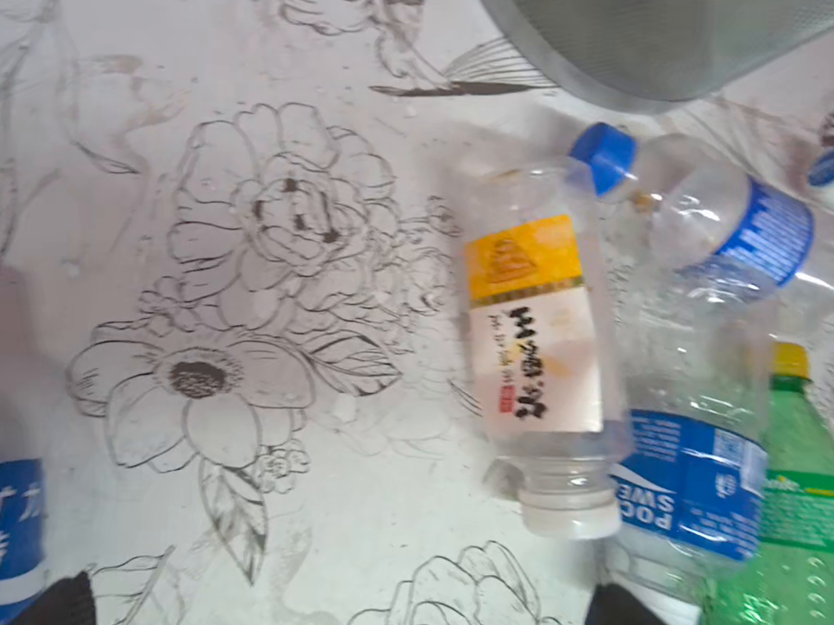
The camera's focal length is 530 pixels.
> which way sideways does the green bottle at x=794, y=561 need to go in the picture to line up with the gripper?
A: left B: right
A
> do the fingertips overshoot the green bottle at x=794, y=561 when the gripper goes 20 cm forward?
A: No B: Yes
B
